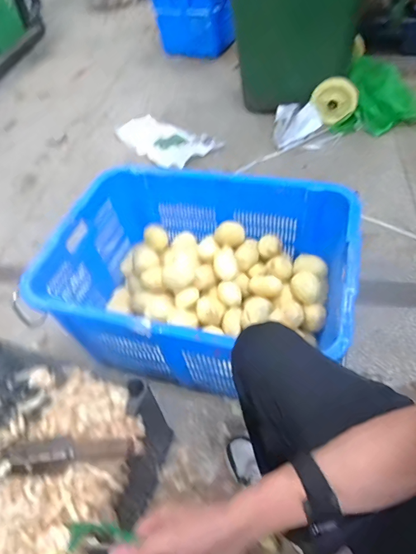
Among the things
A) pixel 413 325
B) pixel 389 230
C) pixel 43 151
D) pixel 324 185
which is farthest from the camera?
pixel 43 151

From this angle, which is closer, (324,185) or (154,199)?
(324,185)

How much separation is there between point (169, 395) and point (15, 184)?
1.221 m

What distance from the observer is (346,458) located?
0.385 meters

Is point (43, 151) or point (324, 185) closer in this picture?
point (324, 185)

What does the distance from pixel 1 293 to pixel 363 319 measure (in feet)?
3.799

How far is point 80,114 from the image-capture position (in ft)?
6.188

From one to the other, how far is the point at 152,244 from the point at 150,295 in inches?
7.63

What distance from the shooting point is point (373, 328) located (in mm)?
986

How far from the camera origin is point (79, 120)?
1863 millimetres

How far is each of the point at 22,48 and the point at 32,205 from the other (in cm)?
135.9

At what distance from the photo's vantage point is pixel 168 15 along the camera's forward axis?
205.3 cm

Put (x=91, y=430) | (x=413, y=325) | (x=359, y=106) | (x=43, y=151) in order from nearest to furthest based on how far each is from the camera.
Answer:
(x=91, y=430) < (x=413, y=325) < (x=359, y=106) < (x=43, y=151)

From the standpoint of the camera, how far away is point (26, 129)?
1.827m

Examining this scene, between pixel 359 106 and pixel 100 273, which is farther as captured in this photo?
pixel 359 106

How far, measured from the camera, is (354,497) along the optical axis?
37.4 centimetres

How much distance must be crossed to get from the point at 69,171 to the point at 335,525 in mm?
1672

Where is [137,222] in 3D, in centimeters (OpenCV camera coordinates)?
(-21.0, -16.2, 111.7)

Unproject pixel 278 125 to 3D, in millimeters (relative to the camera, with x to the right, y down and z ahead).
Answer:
(299, -641, 1589)

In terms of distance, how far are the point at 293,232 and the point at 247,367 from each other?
1.792 feet

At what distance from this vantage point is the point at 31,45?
7.764 ft

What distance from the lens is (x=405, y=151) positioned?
138.7 centimetres

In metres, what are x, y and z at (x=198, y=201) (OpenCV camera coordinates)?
(-0.025, -0.207, 1.028)
